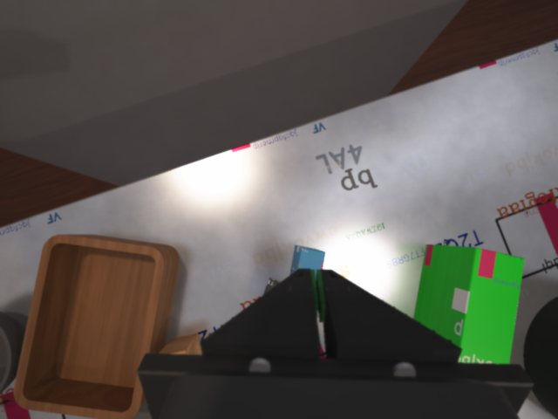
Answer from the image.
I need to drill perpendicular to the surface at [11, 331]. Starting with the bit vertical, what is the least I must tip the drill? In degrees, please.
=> 81°
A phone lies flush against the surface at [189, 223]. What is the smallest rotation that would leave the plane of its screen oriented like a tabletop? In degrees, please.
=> 0°
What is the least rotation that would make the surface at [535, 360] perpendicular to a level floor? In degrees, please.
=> 8°
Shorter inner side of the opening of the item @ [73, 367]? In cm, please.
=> 9.3 centimetres
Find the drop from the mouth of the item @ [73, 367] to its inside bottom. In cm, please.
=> 4.1 centimetres
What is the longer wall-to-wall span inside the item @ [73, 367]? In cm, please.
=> 13.5 centimetres
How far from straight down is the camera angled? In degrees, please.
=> 5°
